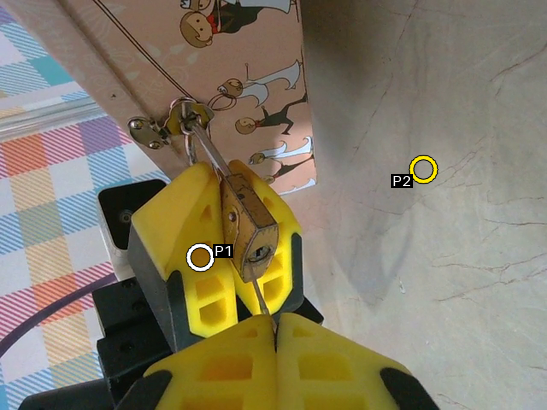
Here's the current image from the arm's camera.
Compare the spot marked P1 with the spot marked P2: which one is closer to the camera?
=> The spot marked P1.
